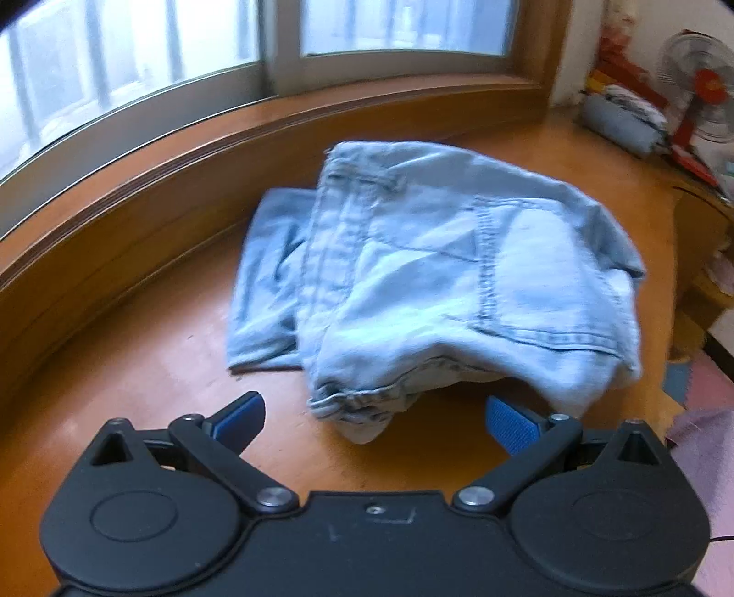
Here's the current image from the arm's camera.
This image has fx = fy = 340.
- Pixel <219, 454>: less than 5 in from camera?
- yes
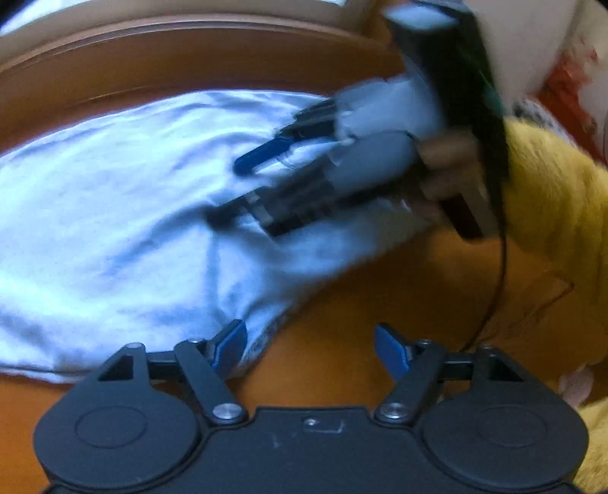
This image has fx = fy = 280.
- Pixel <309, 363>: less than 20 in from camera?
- yes
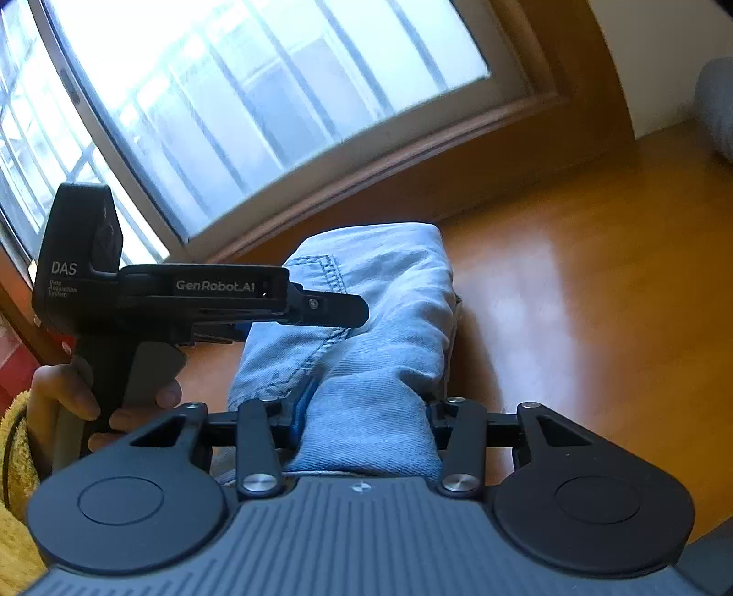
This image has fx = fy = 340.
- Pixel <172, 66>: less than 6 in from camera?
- no
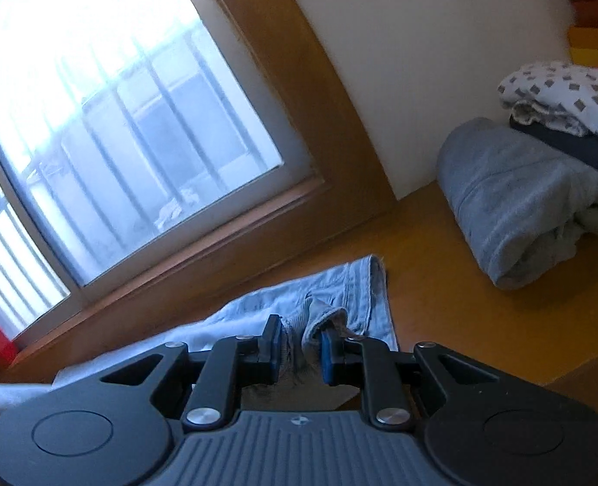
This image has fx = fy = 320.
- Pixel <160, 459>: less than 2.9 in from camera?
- yes
